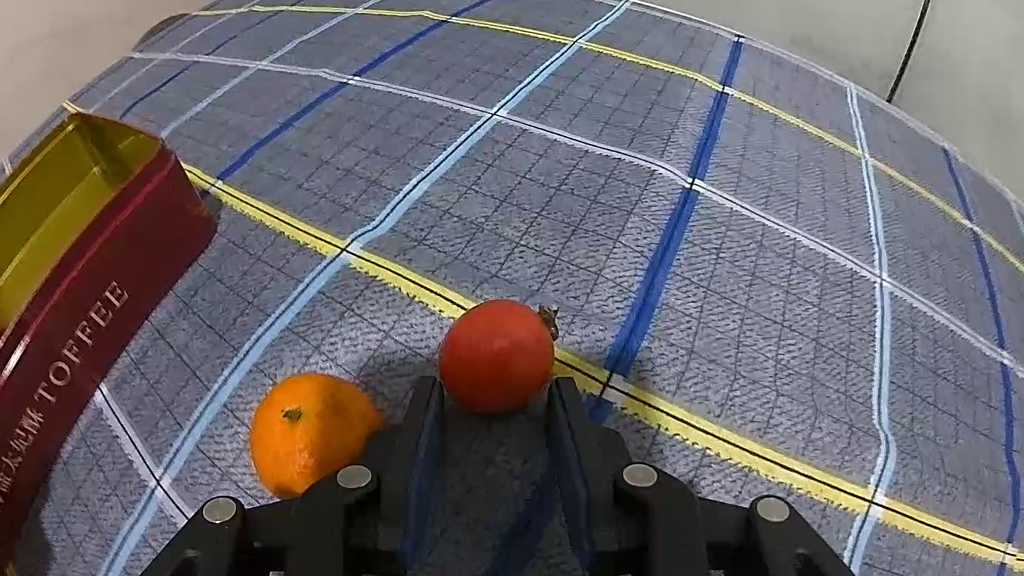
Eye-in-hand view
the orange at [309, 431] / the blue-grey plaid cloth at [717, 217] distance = 0.167 m.
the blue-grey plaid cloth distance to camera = 0.170 m.
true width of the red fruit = 0.030 m.
